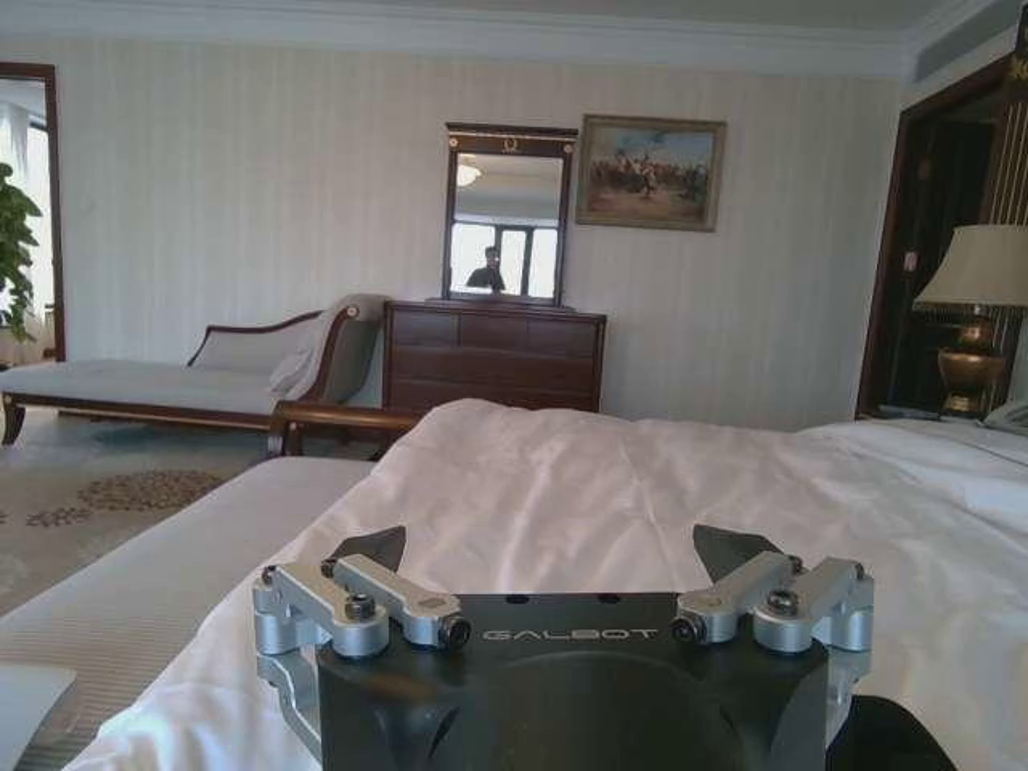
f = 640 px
Q1. Hey, how wide's the painting?
A1. 2.6 ft

Q2. Give me the depth of the chaise near x=312, y=357.
A2. 10.3 ft

Q3. Quick one: depth of the painting?
A3. 11.8 ft

